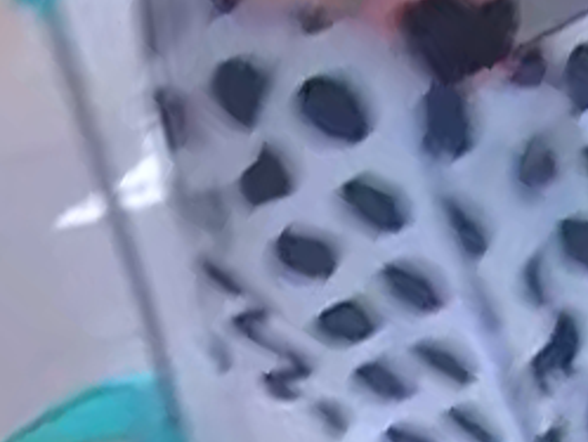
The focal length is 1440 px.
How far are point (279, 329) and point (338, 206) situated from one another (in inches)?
6.31

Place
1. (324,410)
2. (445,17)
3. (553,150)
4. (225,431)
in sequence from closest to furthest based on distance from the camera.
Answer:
(445,17) → (553,150) → (324,410) → (225,431)

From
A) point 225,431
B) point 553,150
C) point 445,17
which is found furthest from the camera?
point 225,431

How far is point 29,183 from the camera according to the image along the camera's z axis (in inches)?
98.42

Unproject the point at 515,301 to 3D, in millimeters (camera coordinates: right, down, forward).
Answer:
(193, 70, 1242)

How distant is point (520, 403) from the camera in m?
1.323

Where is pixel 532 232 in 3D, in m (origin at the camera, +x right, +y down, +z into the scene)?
(0.198, 0.009, 1.187)

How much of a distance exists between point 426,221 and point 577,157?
144 mm

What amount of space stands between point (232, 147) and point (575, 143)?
290mm

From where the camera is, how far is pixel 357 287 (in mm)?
1293

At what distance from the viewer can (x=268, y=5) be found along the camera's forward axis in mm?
1071

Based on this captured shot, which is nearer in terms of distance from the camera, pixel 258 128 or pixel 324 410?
pixel 258 128

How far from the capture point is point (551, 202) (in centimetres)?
120.2

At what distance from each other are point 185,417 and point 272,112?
0.792 m

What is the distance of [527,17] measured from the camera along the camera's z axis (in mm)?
1133

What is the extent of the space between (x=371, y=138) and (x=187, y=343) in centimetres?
74.2

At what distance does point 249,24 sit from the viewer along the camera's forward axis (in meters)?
1.092

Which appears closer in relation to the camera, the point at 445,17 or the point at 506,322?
the point at 445,17

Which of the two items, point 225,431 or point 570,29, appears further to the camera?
point 225,431

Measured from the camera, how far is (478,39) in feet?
3.590

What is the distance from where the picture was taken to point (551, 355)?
50.72 inches

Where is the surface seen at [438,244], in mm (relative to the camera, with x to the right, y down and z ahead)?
(122, 20, 1215)

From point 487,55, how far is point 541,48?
6.5cm
